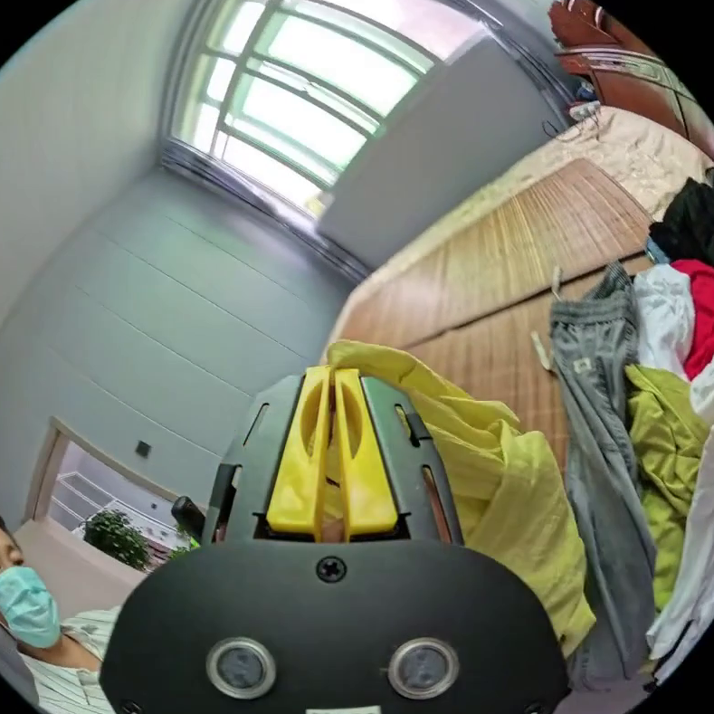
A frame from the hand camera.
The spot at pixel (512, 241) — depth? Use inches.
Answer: 32
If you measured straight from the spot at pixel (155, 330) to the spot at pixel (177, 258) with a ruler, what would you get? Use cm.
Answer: 80
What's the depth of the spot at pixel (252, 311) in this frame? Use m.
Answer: 2.27
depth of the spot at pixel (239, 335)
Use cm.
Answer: 215
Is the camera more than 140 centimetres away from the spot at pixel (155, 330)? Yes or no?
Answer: yes
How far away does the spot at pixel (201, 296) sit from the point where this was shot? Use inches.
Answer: 81
